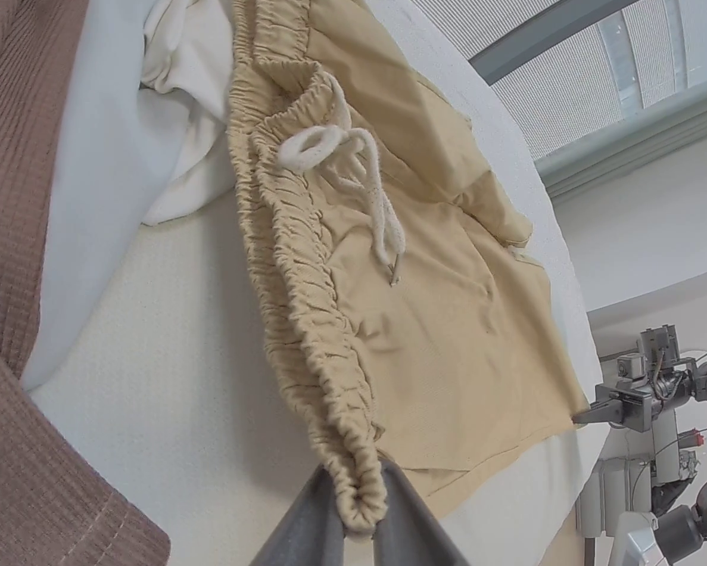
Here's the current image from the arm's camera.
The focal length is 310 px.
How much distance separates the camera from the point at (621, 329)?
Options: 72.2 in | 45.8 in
72.2 in
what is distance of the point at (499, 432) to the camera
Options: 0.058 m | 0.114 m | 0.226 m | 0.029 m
0.226 m
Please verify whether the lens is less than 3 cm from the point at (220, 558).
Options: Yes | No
No
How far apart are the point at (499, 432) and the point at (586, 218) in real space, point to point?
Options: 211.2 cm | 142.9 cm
211.2 cm
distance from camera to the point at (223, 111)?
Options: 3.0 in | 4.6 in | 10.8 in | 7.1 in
4.6 in
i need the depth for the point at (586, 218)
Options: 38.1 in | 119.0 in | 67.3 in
67.3 in
